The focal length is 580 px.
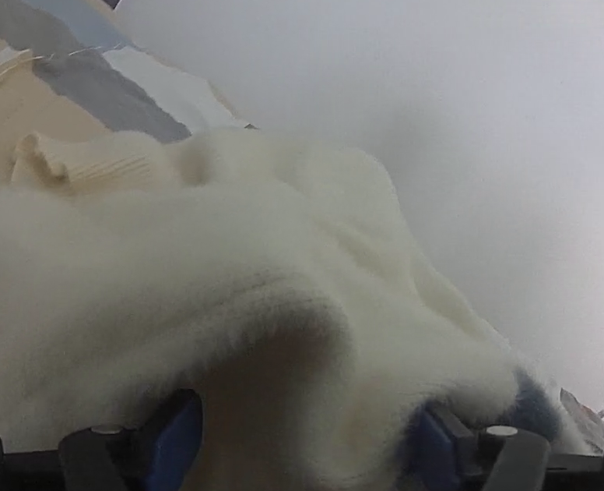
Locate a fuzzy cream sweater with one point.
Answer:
(167,277)

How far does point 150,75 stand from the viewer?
68.3 centimetres

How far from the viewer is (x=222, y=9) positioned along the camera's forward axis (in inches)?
46.42

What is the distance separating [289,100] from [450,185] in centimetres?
39.6

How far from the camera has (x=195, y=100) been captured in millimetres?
729

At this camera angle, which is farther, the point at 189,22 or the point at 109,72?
the point at 189,22

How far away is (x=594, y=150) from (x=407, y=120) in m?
0.440

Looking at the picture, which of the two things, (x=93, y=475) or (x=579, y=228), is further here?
(x=579, y=228)

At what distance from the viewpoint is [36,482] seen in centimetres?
8.7

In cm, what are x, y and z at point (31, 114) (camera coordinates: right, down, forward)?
(-21.6, -10.7, 43.0)

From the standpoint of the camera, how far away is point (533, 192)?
1.258 metres

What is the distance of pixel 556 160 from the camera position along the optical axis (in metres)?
1.228

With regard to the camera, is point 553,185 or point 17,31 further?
point 553,185

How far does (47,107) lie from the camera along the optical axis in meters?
0.456

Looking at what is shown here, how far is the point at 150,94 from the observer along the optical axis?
0.643 meters

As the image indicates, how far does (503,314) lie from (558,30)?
0.677m

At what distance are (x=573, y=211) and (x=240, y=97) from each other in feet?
2.617

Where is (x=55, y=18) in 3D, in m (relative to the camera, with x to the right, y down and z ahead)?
(-0.294, -0.274, 0.626)
